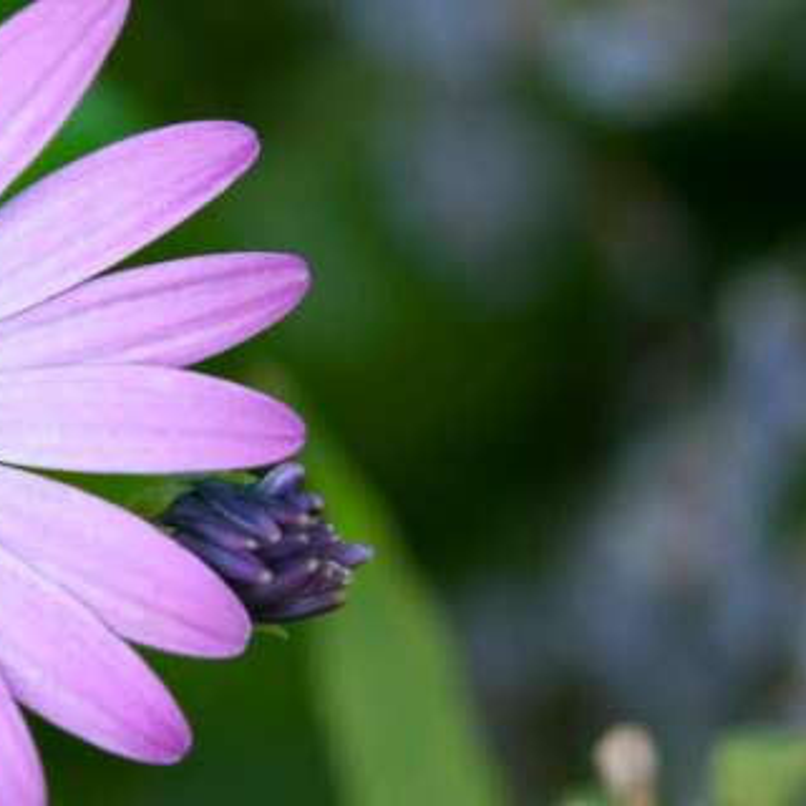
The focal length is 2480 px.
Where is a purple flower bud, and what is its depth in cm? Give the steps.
Location: (268, 542)
Opposite edges: (180, 497), (346, 588)
Size in the image = √((346 − 180)² + (588 − 497)²) = 189 px
True size ≈ 1.0 cm
Distance from the camera = focal length × true size ÷ size in the image = 2480 × 1.0 ÷ 189 = 13.1 cm
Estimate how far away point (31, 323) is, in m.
0.136
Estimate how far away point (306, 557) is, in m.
0.135
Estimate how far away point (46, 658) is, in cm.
12.9
